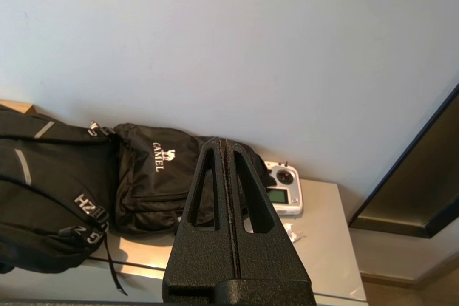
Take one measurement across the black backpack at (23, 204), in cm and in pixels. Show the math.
Real span ≈ 31.3 cm
Opposite edges: (23, 114), (23, 268)
Apparent span = 268 - 114 = 154 px
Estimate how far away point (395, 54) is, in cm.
54.5
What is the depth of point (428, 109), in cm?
62.1
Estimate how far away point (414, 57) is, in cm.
54.4
